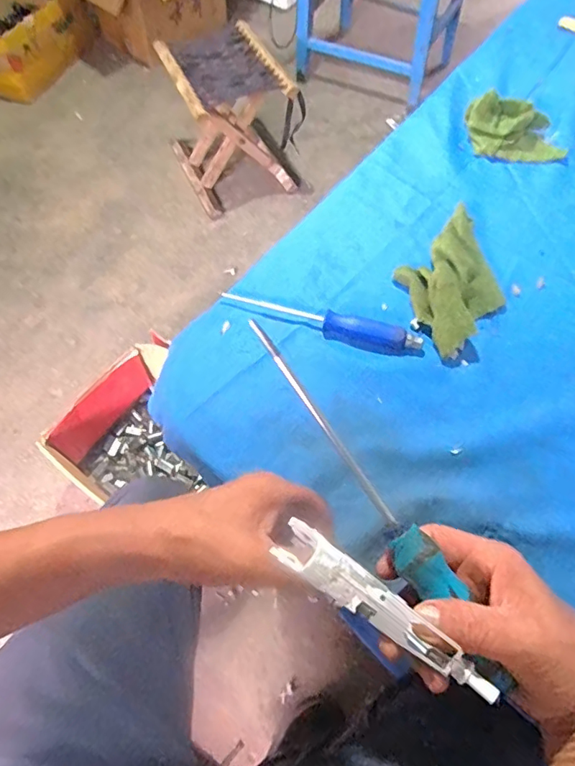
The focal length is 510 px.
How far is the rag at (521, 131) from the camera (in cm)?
58.8
